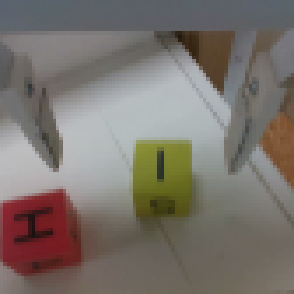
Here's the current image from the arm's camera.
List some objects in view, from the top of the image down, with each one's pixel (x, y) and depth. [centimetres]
1. yellow letter block: [162, 169], 23.4 cm
2. red letter block: [40, 232], 19.2 cm

